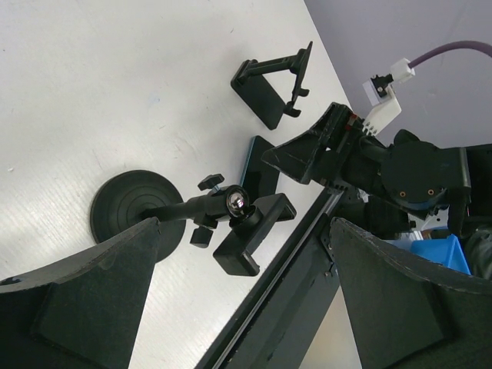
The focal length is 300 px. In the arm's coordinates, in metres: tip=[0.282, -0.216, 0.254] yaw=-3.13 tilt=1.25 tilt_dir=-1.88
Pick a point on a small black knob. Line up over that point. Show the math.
Small black knob: at (214, 180)
Where the gripper would land: (92, 243)
Gap right in the image ≈ 0.030 m
Gap up in the image ≈ 0.042 m
Image right, in the arm's axes = (cos(yaw), sin(yaw)) = (cos(-3.13), sin(-3.13)) = (-1.000, -0.012)
Image up, in the arm's axes = (-sin(yaw), cos(yaw)) = (0.012, -1.000)
Move = gap right × image right + gap up × image up = 0.030 × (-1.000, -0.012) + 0.042 × (0.012, -1.000) = (-0.029, -0.042) m
New position = tip + move = (0.282, -0.216) + (-0.029, -0.042) = (0.253, -0.258) m
Distance to move = √((-0.029)² + (-0.042)²) = 0.051 m
Lined up before the move (within 0.02 m)? 0.051 ≥ 0.02, so no
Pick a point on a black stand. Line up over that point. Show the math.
Black stand: at (257, 92)
Where the gripper would land: (92, 243)
Gap right in the image ≈ 0.229 m
Gap up in the image ≈ 0.264 m
Image right, in the arm's axes = (cos(yaw), sin(yaw)) = (cos(-3.13), sin(-3.13)) = (-1.000, -0.012)
Image up, in the arm's axes = (-sin(yaw), cos(yaw)) = (0.012, -1.000)
Move = gap right × image right + gap up × image up = 0.229 × (-1.000, -0.012) + 0.264 × (0.012, -1.000) = (-0.226, -0.267) m
New position = tip + move = (0.282, -0.216) + (-0.226, -0.267) = (0.056, -0.483) m
Distance to move = √((-0.226)² + (-0.267)²) = 0.350 m
Lined up before the move (within 0.02 m)? 0.350 ≥ 0.02, so no
